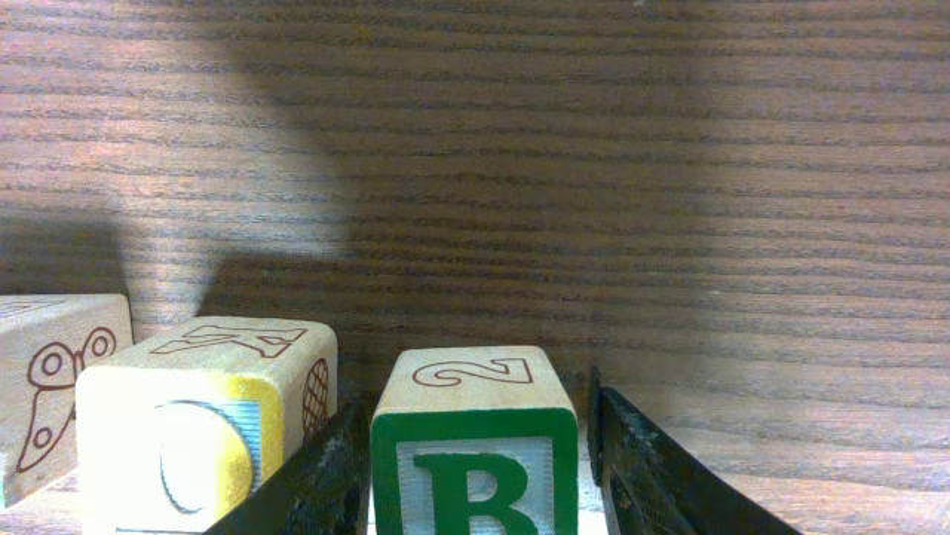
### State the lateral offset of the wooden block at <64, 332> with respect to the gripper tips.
0.069 m left

